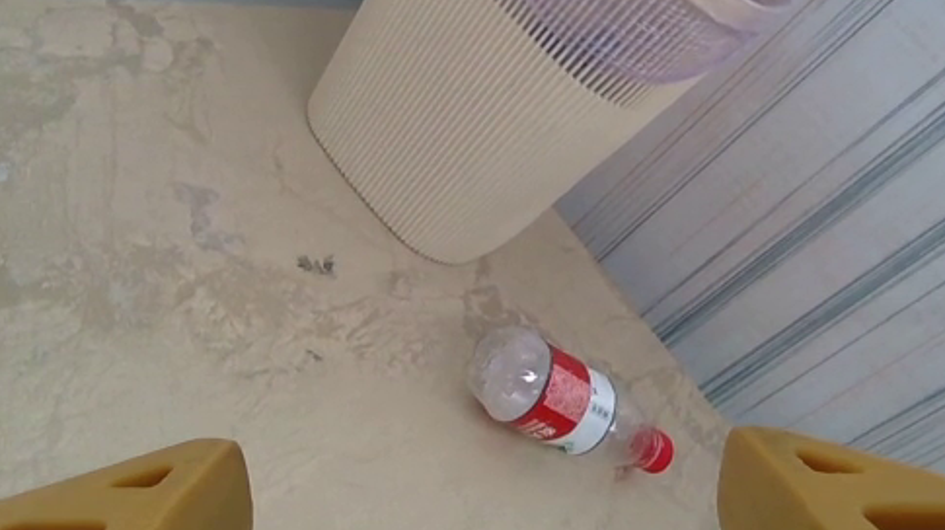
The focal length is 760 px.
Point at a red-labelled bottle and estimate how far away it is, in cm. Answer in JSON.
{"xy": [532, 386], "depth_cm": 48.6}
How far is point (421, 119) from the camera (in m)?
0.535
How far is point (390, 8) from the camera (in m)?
0.521
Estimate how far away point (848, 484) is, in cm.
7.3
